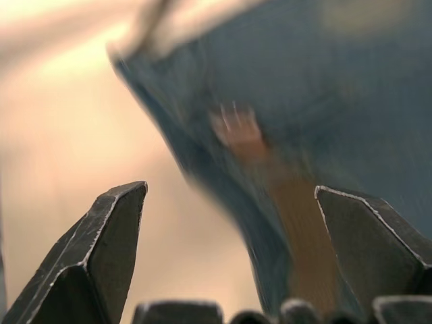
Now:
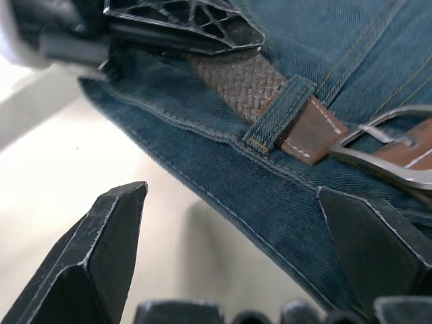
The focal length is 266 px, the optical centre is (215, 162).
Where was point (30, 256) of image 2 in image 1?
[74, 148]
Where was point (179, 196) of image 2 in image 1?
[150, 136]
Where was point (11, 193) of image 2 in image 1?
[66, 120]
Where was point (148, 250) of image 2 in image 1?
[130, 155]
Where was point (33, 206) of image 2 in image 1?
[77, 128]
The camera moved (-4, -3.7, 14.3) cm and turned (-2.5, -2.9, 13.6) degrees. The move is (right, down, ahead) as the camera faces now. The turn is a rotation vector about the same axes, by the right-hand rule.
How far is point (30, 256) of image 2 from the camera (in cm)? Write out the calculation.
Same point in image 1: (74, 148)
Lens distortion: small
Without the rotation = (74, 148) rotated by (2.5, 2.9, -13.6) degrees = (90, 168)
Disparity in y = 168 - 256 = -88 px
Pixels from centre = 168 - 162 = 6 px
Depth = (focal length * move down - pixels from centre * move ahead) / disparity = (266 * (-3.7) - 6 * 14.3) / (-88) = (-984.2 - 85.8) / (-88) = -1070 / (-88) = 12.2 cm
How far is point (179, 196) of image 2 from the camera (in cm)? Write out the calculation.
Same point in image 1: (150, 136)
Lens distortion: small
Without the rotation = (150, 136) rotated by (2.5, 2.9, -13.6) degrees = (158, 139)
Disparity in y = 139 - 196 = -57 px
Pixels from centre = 139 - 162 = -23 px
Depth = (focal length * move down - pixels from centre * move ahead) / disparity = (266 * (-3.7) - (-23) * 14.3) / (-57) = (-984.2 - (-328.9)) / (-57) = -655.3 / (-57) = 11.5 cm
